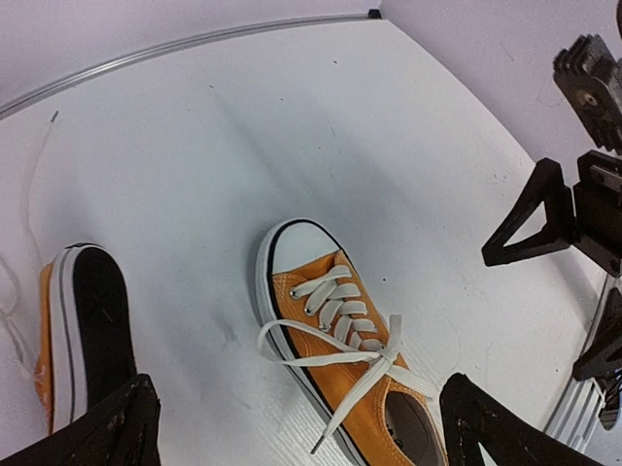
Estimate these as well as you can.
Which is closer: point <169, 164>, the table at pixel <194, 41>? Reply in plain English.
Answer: The nearer one is point <169, 164>.
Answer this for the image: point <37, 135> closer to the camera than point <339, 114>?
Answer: yes
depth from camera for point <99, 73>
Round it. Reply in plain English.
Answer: Point <99, 73> sits about 36cm away.
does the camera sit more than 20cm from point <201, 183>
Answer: yes
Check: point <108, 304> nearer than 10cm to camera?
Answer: no
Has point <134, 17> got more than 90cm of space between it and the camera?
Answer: no
